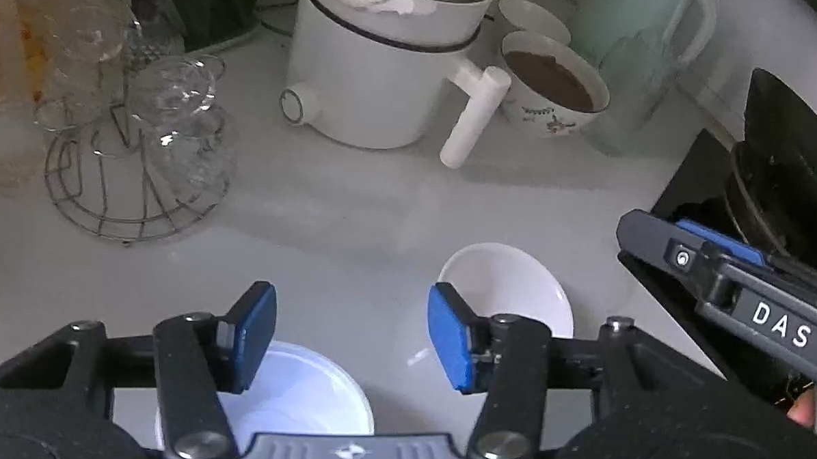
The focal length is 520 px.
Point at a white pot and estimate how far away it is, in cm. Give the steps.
Position in the image: (371, 92)
Endpoints: (291, 54), (490, 117)
Apparent span = √((490 - 291)² + (117 - 54)²) = 209 px
Physical span ≈ 19.3 cm
Depth = focal length · physical span / apparent span = 520 · 19.3 / 209 = 48.0 cm
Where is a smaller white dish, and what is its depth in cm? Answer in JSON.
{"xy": [496, 277], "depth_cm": 41.3}
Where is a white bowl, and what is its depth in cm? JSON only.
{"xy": [526, 108], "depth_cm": 54.1}
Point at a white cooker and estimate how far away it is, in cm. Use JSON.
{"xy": [394, 3], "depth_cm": 37.5}
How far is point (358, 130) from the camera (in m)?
0.48
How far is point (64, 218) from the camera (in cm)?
37.2
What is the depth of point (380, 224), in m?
0.45
